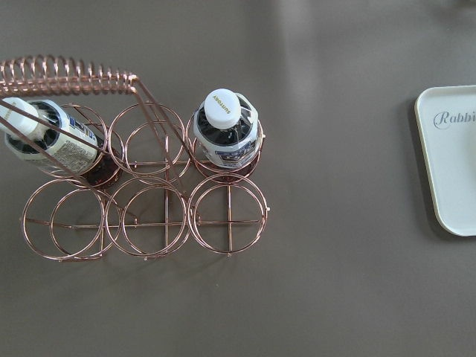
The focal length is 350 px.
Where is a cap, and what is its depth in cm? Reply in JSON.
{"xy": [222, 105], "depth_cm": 29.4}
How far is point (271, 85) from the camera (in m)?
0.526
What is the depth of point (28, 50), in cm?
53.5
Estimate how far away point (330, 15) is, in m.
0.556
